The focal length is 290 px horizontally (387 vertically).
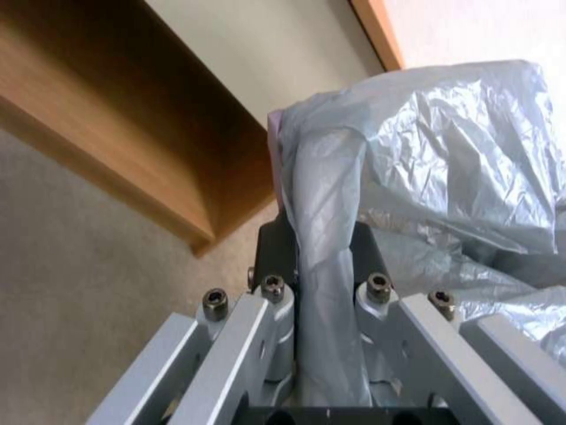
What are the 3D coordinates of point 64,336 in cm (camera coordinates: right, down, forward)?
(-28.4, 12.0, 37.2)

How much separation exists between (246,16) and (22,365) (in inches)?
15.41

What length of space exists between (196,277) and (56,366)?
235 millimetres

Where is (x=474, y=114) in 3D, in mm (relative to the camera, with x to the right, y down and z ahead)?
(87, -34, 129)

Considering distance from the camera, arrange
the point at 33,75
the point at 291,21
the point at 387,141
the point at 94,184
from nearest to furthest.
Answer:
the point at 387,141, the point at 291,21, the point at 33,75, the point at 94,184

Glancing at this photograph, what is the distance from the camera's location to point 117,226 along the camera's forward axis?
464mm

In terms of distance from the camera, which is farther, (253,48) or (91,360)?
(91,360)

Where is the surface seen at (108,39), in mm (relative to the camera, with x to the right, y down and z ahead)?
(-291, -218, 476)

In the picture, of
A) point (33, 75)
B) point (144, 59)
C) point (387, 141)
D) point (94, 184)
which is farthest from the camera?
point (144, 59)

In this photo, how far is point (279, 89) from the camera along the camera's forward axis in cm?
32.7

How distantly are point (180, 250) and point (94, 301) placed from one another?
0.520ft

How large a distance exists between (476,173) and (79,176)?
0.51 metres

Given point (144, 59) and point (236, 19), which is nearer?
point (236, 19)

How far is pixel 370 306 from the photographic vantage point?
0.297 ft

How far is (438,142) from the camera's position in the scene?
0.13m

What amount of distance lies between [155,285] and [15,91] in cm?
27.0

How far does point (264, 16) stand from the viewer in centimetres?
27.6

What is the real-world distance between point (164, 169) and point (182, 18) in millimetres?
249

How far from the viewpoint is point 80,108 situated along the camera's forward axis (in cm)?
40.7

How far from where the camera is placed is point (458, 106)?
128 millimetres

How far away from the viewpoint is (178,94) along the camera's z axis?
56.8cm

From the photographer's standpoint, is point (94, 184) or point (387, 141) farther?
point (94, 184)

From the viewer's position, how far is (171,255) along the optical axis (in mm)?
526
